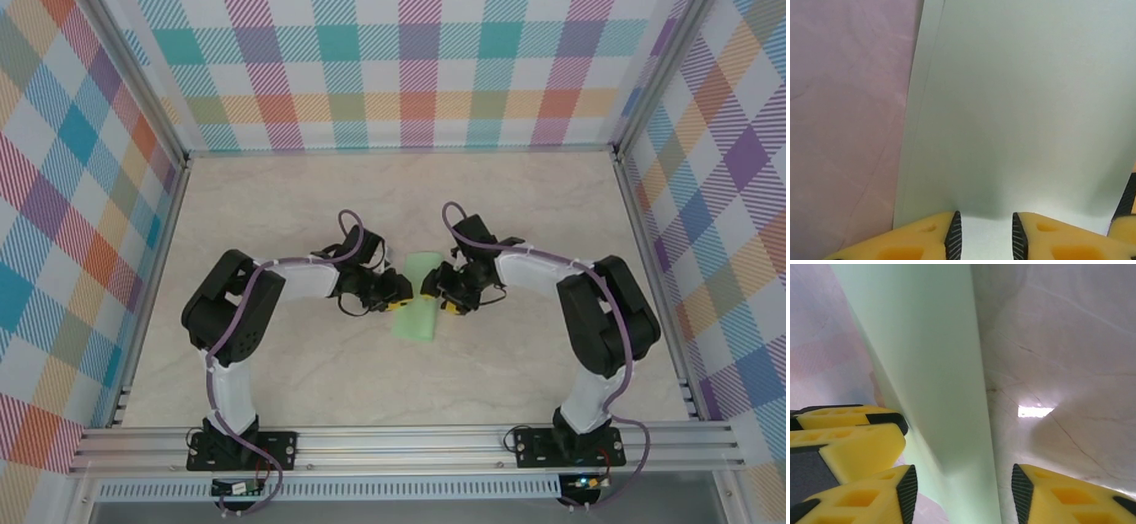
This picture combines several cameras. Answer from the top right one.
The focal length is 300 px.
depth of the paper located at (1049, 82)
Estimated at 9.1 centimetres.
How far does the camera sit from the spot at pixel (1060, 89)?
The camera is 9.4 centimetres from the spot at pixel (1060, 89).
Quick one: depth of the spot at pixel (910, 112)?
7.3 centimetres from the camera.
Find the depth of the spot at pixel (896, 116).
It's roughly 7.1 centimetres from the lens.
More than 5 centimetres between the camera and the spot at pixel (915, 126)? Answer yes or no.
yes
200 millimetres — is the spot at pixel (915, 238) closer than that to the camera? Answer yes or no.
yes
